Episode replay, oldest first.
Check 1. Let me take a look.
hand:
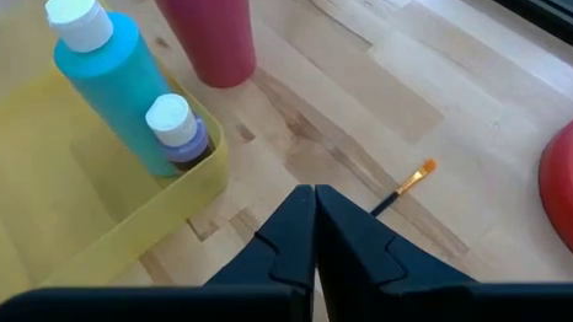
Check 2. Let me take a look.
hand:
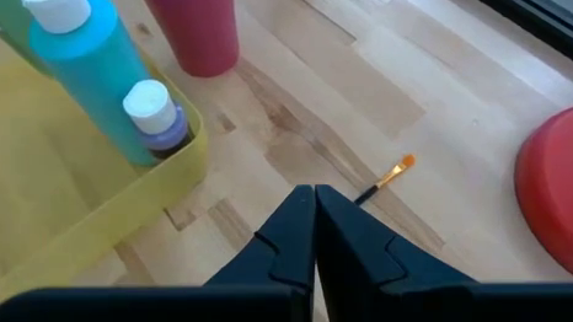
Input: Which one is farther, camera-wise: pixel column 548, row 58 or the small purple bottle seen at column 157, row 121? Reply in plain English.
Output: Out of pixel column 548, row 58 and the small purple bottle seen at column 157, row 121, the one further from the camera is pixel column 548, row 58.
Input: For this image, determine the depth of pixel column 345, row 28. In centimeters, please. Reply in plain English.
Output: The camera sees pixel column 345, row 28 at a depth of 38.1 centimetres.
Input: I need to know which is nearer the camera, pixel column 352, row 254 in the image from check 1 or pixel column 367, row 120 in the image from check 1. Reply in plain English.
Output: Checking pixel column 352, row 254 in the image from check 1 against pixel column 367, row 120 in the image from check 1, the one with less depth is pixel column 352, row 254 in the image from check 1.
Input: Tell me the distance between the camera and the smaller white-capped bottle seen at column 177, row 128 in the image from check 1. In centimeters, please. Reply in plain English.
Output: The camera is separated from the smaller white-capped bottle seen at column 177, row 128 in the image from check 1 by 23.3 centimetres.
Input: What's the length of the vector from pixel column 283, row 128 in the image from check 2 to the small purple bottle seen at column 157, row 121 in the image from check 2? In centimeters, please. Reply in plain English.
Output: The estimated distance from the small purple bottle seen at column 157, row 121 in the image from check 2 to pixel column 283, row 128 in the image from check 2 is 12.7 centimetres.
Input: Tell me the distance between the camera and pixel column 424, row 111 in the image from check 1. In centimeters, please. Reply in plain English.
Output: Looking through the camera, pixel column 424, row 111 in the image from check 1 is about 33.9 centimetres away.
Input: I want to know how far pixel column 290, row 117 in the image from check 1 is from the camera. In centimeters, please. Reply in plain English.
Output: The scene depth at pixel column 290, row 117 in the image from check 1 is 34.8 centimetres.
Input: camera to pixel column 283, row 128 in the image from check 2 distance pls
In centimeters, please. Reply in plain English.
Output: Seen from the camera, pixel column 283, row 128 in the image from check 2 lies at a depth of 33.6 centimetres.
